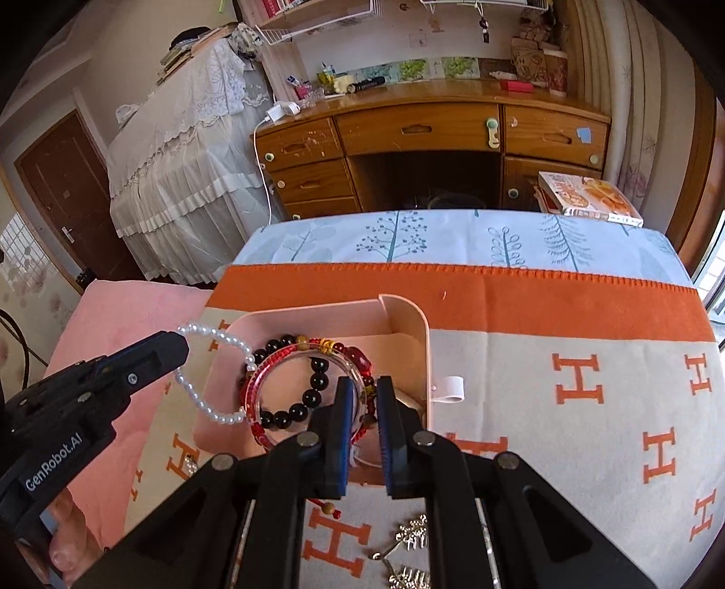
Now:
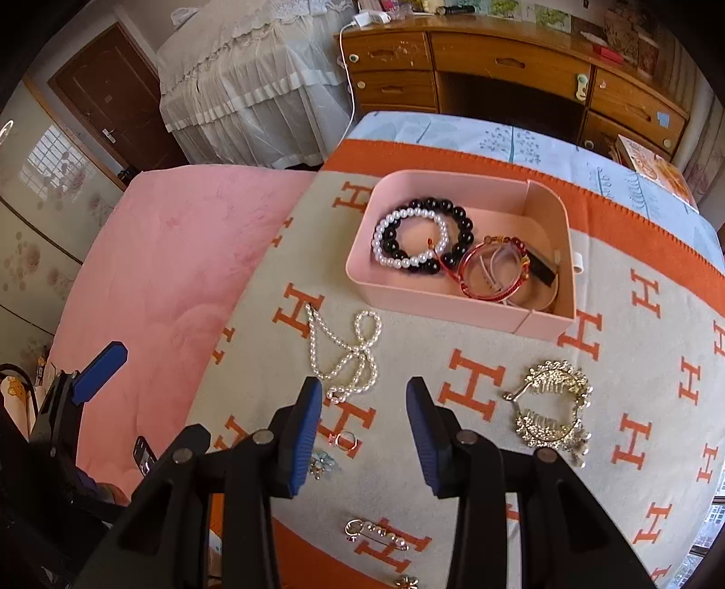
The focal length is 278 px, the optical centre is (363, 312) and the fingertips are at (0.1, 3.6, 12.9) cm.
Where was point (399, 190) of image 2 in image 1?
[252, 335]
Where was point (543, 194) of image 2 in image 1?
[403, 307]
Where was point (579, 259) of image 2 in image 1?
[455, 384]
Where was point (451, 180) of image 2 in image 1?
[296, 315]
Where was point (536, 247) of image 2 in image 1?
[401, 380]
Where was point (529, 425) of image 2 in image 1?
[407, 581]
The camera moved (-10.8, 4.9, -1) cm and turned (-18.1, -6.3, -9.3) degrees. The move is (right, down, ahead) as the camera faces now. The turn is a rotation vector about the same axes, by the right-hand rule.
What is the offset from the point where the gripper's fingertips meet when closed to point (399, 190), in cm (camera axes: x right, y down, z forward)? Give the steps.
Same point in image 1: (252, 335)
Lens distortion: too large to triangulate
Depth ~ 25.7 cm
Right of the camera ~ 3.6 cm
Down from the camera ~ -12.1 cm
Offset = (right, down, depth) - fingertips = (3.6, -12.1, 25.7) - (0.1, 3.6, 12.9) = (3.5, -15.7, 12.8) cm
Would the fingertips close on that exact spot? no
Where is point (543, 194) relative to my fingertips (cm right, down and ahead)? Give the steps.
Same point in image 1: (403, 307)
Lens distortion: too large to triangulate
Depth ~ 19.5 cm
Right of the camera ~ 16.3 cm
Down from the camera ~ -10.7 cm
Offset = (right, down, depth) - fingertips = (16.3, -10.7, 19.5) - (0.1, 3.6, 12.9) = (16.2, -14.3, 6.6) cm
Would the fingertips close on that exact spot? no
